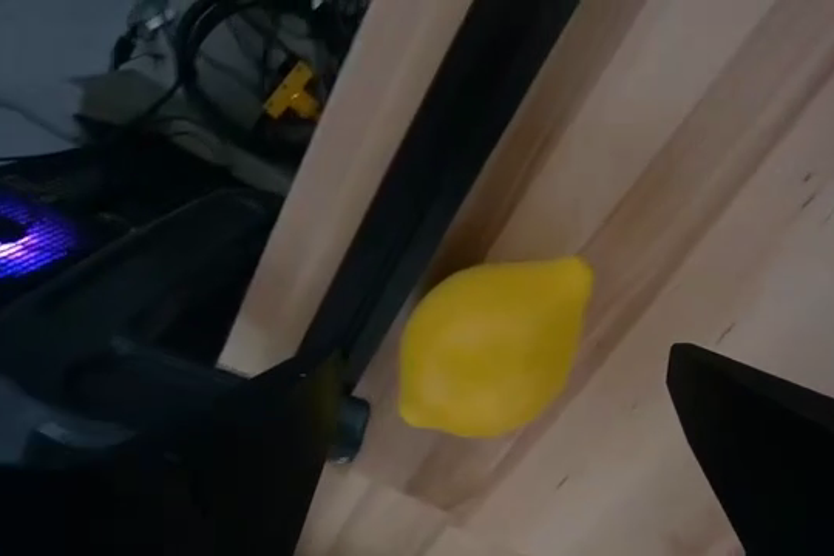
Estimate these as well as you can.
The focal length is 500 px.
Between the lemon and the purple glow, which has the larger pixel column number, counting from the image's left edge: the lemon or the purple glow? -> the lemon
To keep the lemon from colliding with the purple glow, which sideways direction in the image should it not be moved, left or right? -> left
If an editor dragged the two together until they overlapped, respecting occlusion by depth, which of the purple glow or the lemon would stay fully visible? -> the lemon
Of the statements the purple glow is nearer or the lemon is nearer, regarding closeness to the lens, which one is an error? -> the purple glow is nearer
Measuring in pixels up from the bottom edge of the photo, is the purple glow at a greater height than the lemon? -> yes
